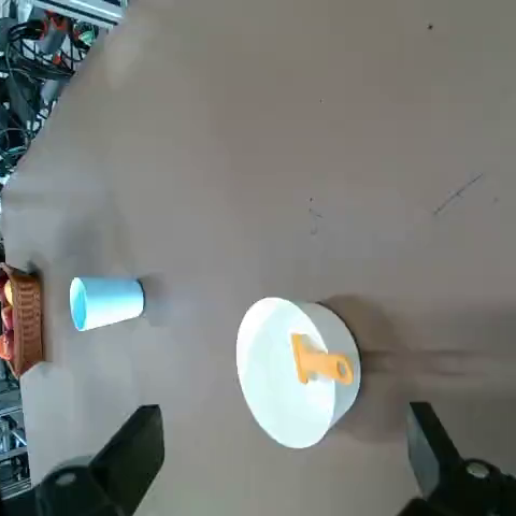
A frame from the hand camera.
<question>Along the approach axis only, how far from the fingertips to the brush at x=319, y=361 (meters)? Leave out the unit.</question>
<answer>0.143</answer>
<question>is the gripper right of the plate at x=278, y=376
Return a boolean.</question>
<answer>True</answer>
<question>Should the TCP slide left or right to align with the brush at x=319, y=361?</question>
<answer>right</answer>
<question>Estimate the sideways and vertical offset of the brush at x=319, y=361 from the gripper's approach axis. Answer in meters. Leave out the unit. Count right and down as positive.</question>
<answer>0.013, 0.036</answer>
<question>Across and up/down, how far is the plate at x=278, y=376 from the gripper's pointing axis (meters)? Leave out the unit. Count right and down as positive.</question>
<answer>-0.022, 0.072</answer>
